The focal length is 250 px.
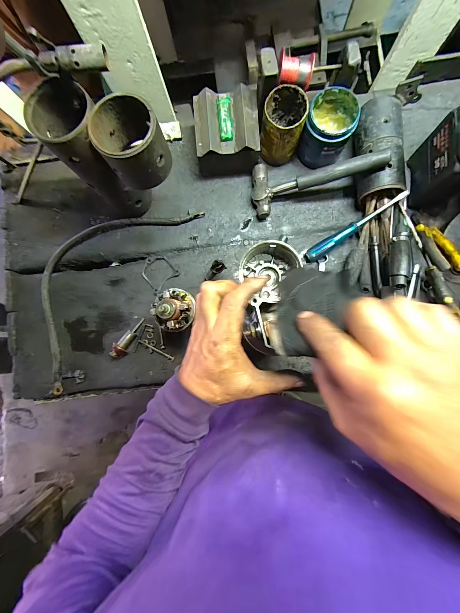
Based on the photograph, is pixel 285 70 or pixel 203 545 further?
pixel 285 70

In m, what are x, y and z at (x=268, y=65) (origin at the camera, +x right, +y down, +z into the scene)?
(0.062, -0.391, 0.405)

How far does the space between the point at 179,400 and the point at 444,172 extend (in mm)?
552

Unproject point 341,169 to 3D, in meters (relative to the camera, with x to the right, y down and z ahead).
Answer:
(0.201, -0.246, 0.449)

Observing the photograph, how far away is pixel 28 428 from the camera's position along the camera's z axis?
4.634 feet

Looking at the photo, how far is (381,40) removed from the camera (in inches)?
30.36

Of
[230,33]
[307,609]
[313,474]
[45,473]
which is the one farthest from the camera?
[45,473]

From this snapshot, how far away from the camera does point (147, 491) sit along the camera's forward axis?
0.27 metres

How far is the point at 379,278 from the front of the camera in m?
0.49

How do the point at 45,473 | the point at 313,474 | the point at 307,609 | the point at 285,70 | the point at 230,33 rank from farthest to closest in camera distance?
1. the point at 45,473
2. the point at 230,33
3. the point at 285,70
4. the point at 313,474
5. the point at 307,609

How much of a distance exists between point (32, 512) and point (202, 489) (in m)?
1.35

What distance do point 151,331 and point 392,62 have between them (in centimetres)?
84.6

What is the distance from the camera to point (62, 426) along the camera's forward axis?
1362 millimetres

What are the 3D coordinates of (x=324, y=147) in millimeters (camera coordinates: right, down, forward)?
(180, -303, 478)

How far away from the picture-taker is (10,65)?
324 millimetres

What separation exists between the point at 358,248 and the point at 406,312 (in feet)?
1.19

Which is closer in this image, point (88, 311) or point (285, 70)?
point (285, 70)

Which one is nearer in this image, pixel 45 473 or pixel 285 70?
pixel 285 70

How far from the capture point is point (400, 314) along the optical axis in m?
0.17

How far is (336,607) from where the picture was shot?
0.15 m

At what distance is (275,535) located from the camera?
0.19 metres

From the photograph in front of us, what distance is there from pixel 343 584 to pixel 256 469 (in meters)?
0.10

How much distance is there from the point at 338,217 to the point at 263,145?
0.695ft
